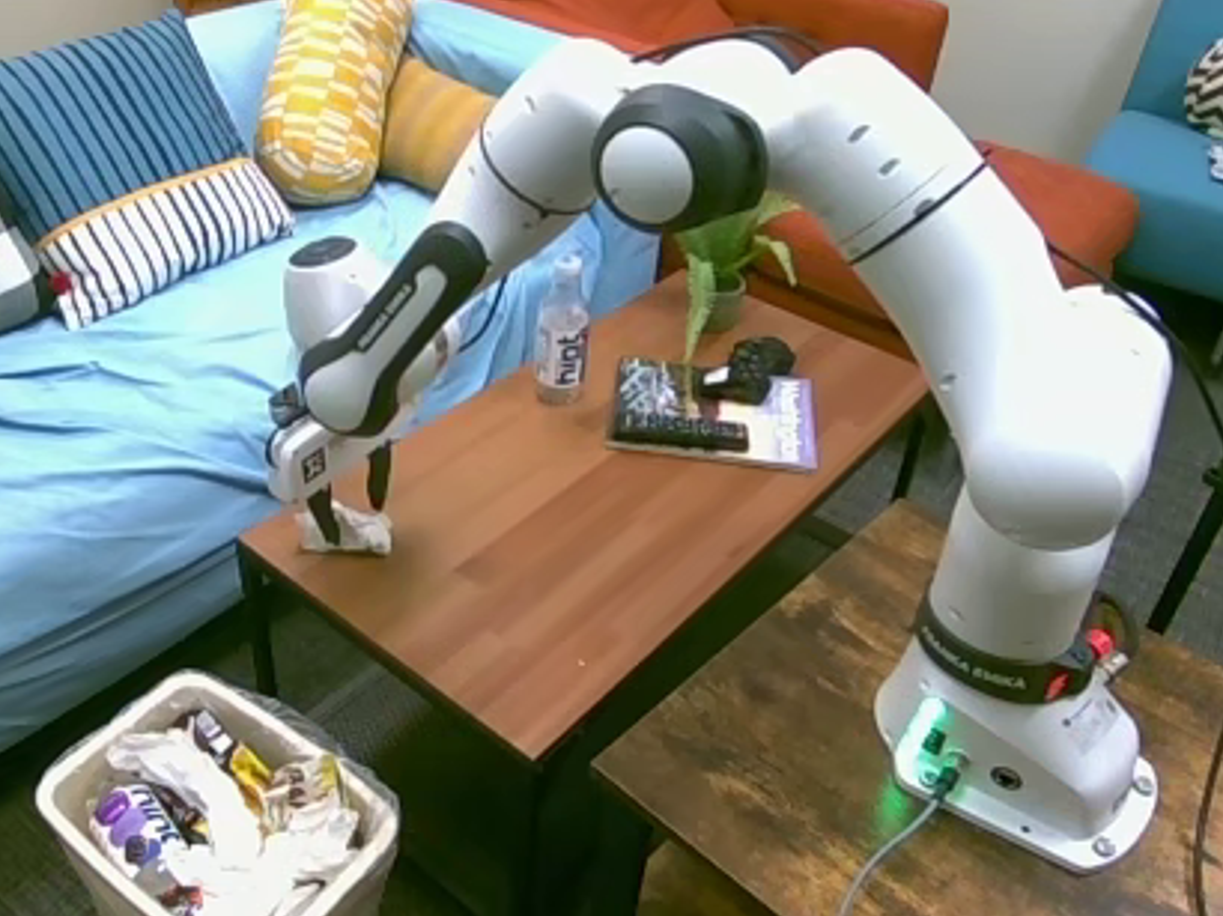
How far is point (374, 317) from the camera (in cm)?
100.4
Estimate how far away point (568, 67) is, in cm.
87.6
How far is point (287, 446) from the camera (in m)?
1.18
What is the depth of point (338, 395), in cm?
104.6
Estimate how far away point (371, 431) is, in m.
1.07
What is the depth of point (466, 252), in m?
0.95
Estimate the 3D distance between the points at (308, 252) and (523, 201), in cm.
28.4
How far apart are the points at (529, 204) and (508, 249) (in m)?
0.04
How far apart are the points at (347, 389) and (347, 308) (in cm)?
12.2
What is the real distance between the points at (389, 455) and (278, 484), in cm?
16.0
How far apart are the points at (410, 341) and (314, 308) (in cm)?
16.6
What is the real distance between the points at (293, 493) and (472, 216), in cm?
39.6
